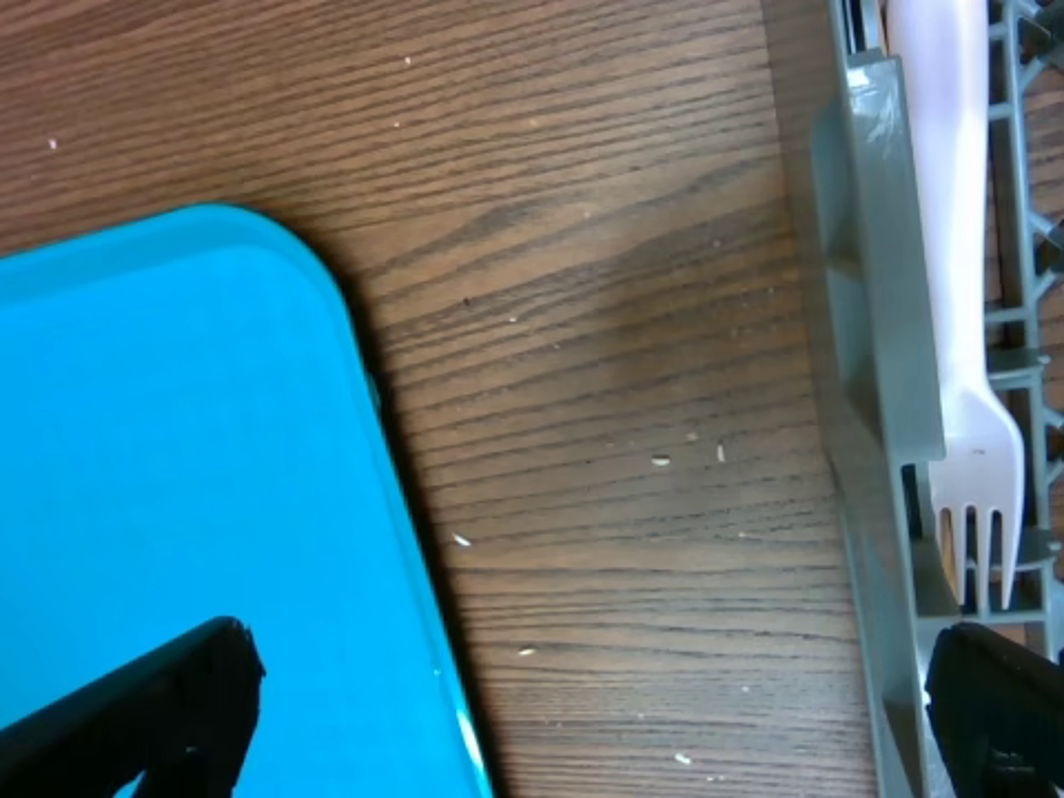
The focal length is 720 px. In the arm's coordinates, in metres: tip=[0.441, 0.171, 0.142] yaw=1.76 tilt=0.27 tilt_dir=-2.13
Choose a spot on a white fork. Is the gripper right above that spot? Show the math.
White fork: at (949, 69)
Going straight down, the gripper lands at: (683, 395)
Offset right in the image ≈ 0.062 m
Offset up in the image ≈ 0.090 m
Image right, in the arm's axes = (cos(yaw), sin(yaw)) = (cos(1.76), sin(1.76)) = (-0.188, 0.982)
Image up, in the arm's axes = (-sin(yaw), cos(yaw)) = (-0.982, -0.188)
Move = offset right × image right + offset up × image up = 0.062 × (-0.188, 0.982) + 0.090 × (-0.982, -0.188) = (-0.100, 0.044) m
New position = tip + move = (0.441, 0.171) + (-0.100, 0.044) = (0.341, 0.215) m
Length of the move = √((-0.100)² + 0.044²) = 0.109 m
Lined up (within 0.02 m)? 0.109 ≥ 0.02, so no
